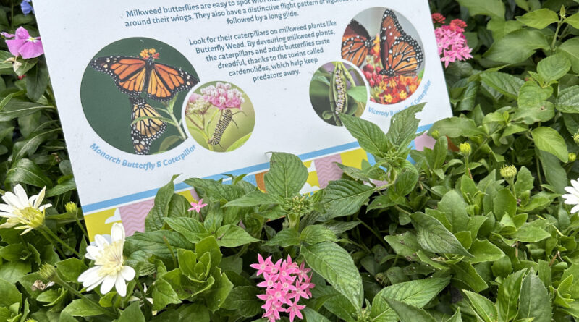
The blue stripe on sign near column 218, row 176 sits 510 mm from the camera.
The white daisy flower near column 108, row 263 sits 401 mm from the camera.
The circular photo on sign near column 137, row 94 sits 496 mm from the camera.
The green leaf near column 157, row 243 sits 441 mm from the camera.
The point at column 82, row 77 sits 480 mm from the camera.
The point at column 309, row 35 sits 545 mm from the camera.
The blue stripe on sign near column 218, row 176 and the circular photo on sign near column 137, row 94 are 94 mm apart.
